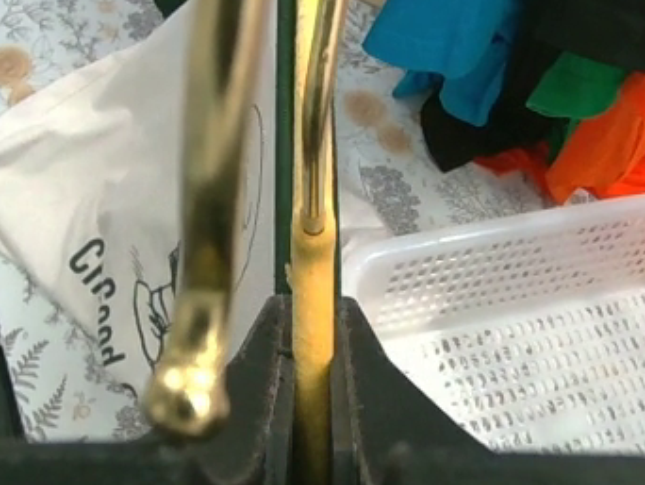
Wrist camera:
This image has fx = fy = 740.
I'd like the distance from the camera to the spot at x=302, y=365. Somewhere near 10.7cm.
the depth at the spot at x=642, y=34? 33.9cm, roughly.
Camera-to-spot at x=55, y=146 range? About 56.1cm.
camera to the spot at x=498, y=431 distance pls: The depth is 54.9cm.
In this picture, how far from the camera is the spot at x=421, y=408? 8.9cm.
